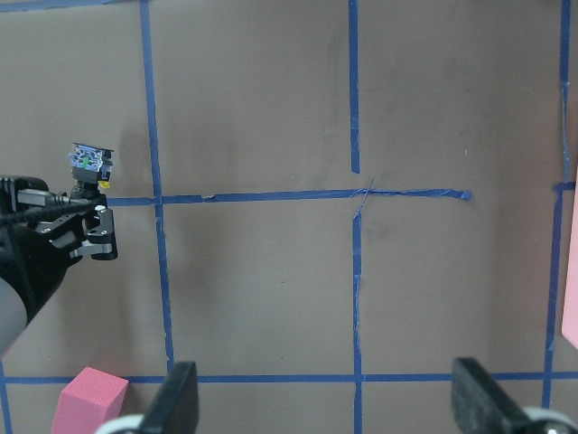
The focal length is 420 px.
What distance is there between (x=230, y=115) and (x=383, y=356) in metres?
0.35

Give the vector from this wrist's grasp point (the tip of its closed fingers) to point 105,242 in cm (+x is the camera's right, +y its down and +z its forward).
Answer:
(-20.5, -3.2, 27.7)

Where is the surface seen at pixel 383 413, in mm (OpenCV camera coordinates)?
(121, 252, 542)

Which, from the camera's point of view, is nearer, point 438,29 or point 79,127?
point 438,29

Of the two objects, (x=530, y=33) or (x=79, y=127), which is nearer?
(x=530, y=33)

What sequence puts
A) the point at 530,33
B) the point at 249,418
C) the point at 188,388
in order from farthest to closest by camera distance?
the point at 249,418, the point at 530,33, the point at 188,388

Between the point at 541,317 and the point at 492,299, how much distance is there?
0.06m

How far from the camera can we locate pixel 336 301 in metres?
0.52

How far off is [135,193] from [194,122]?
115 millimetres

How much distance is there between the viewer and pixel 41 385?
565mm

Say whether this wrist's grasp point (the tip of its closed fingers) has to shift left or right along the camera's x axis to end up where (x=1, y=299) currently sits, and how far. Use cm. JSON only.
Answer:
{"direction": "left", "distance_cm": 21.9}

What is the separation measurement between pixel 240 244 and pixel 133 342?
19.5 cm

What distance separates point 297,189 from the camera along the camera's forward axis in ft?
1.66

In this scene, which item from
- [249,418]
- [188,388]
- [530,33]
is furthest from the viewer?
[249,418]

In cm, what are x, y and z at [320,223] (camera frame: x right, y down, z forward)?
(3.7, 0.6, 51.2)

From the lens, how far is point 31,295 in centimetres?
32.2

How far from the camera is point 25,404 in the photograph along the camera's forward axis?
0.57 meters

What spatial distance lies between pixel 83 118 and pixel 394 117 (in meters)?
0.37

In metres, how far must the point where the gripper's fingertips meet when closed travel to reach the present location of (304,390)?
0.42

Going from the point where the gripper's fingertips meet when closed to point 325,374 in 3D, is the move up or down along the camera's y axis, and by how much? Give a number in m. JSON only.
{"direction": "down", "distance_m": 0.143}

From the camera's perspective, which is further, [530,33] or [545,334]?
[545,334]

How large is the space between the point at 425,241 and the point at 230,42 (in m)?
0.33

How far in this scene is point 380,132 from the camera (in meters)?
0.49

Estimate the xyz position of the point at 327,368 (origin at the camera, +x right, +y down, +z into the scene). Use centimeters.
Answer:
(4.8, 19.2, 53.8)

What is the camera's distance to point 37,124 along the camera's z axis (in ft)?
1.69

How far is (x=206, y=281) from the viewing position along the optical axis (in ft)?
1.74

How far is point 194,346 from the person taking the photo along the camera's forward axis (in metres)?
0.54
